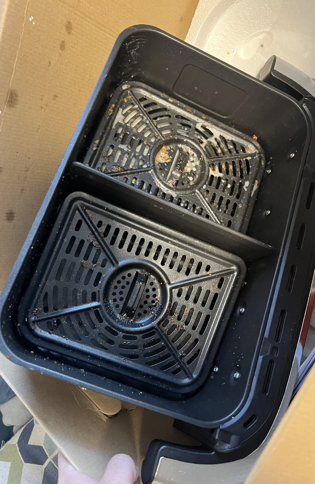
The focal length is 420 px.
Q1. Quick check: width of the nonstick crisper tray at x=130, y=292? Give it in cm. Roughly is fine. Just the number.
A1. 20

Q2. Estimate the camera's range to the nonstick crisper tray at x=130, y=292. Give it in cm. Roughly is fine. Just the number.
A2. 42

